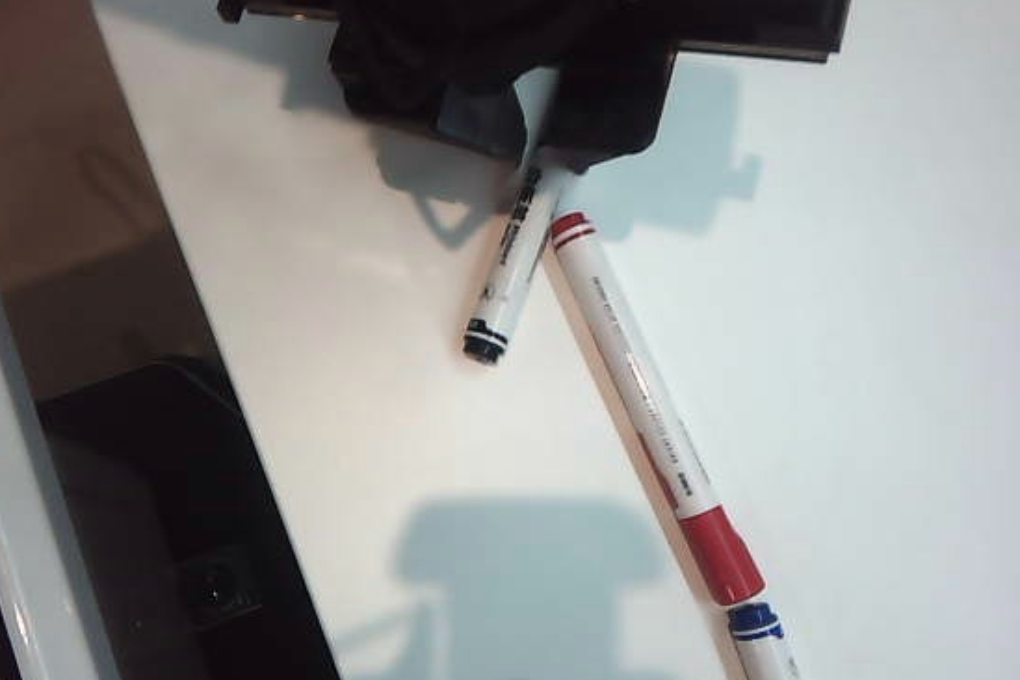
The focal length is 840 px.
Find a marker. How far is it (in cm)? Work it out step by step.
Location: (502, 301)
Edges: (477, 361), (554, 165)
Apparent size = sqrt((554 - 477)**2 + (361 - 165)**2) = 211 px
True size ~ 7.7 cm
Distance from the camera = focal length * true size / apparent size = 840 * 7.7 / 211 = 30.7 cm
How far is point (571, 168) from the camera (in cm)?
30.7
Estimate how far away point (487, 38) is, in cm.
21.7
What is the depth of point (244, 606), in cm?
90.5
